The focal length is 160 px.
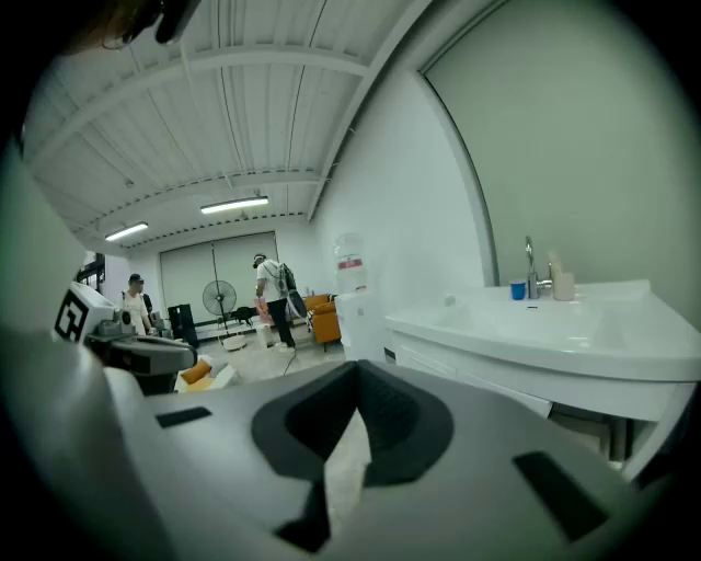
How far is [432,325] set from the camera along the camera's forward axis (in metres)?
0.53

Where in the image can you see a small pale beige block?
(564, 286)

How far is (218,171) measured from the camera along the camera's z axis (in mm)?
1883

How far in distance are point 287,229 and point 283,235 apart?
0.614 feet

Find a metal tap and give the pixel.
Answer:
(531,270)

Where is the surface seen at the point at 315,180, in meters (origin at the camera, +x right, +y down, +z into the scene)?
(-0.646, -1.732, 2.642)

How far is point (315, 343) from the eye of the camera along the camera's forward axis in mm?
2568

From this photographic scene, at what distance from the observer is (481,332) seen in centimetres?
39.8

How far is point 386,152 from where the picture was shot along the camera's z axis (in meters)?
1.24

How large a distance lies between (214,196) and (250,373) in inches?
123.26

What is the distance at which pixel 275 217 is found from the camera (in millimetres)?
4047

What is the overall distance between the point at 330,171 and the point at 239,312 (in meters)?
3.83

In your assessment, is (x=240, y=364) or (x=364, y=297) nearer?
(x=364, y=297)

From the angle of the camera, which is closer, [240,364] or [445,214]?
[445,214]

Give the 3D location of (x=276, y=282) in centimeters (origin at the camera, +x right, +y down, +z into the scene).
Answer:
(-110.0, 5.8, 227.0)

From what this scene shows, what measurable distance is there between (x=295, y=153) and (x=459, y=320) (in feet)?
9.42

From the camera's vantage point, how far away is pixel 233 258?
3794mm

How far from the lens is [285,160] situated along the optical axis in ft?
7.17

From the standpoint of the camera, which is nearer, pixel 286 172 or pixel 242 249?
pixel 286 172

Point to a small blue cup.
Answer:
(517, 290)
